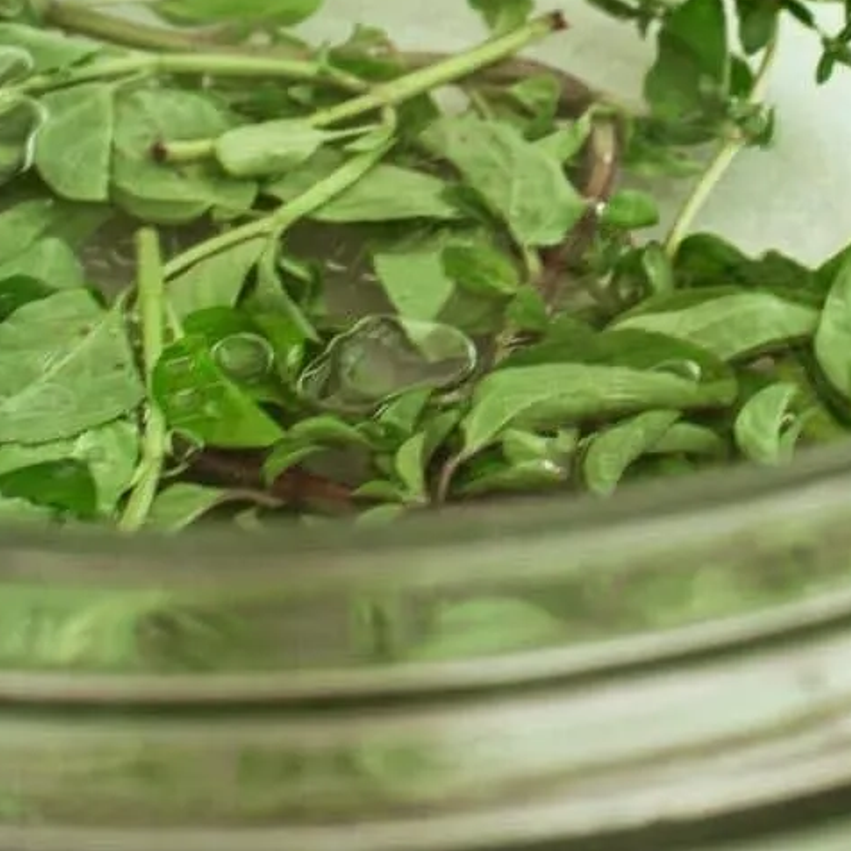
i need the depth for the green leaf @ (564, 397)
Round it. Don't use digits.
Forty-seven centimetres

